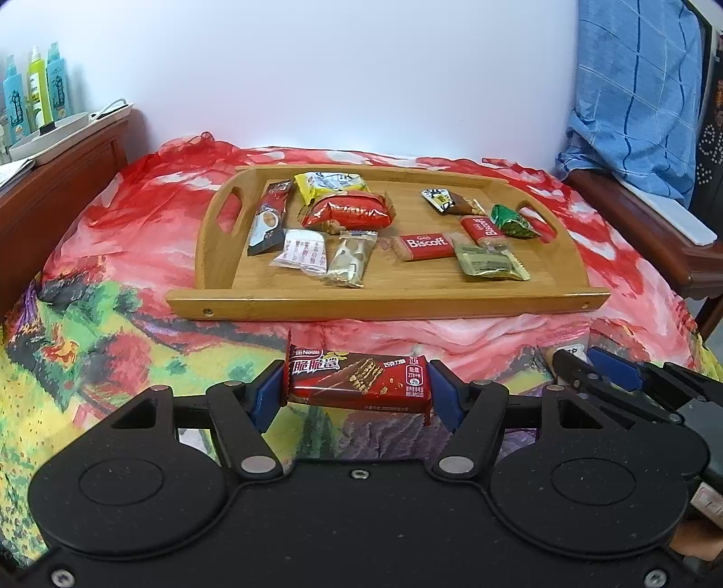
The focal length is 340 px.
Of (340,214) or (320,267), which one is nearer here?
(320,267)

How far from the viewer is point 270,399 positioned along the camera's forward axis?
0.11 metres

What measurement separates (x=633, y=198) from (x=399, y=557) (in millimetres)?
780

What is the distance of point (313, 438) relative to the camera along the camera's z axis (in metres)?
0.18

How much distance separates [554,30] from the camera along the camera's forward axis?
0.47m

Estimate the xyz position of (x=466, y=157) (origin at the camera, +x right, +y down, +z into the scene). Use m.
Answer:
(0.233, -0.278, 0.672)

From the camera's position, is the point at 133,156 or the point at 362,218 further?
the point at 133,156

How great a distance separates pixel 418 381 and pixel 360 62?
614 millimetres

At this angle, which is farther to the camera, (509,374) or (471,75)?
(471,75)

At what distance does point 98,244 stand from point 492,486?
0.44 metres

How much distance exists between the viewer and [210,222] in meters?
0.27

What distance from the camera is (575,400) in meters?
0.08

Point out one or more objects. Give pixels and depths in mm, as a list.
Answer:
- wooden tray [384, 307]: 236 mm
- red wafer bar [359, 384]: 130 mm

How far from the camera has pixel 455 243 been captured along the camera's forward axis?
286mm

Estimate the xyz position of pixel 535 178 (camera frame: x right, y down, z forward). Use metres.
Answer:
(0.362, -0.218, 0.602)

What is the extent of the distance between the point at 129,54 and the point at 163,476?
2.564ft

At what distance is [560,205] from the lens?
0.50 m

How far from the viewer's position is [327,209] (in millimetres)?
298
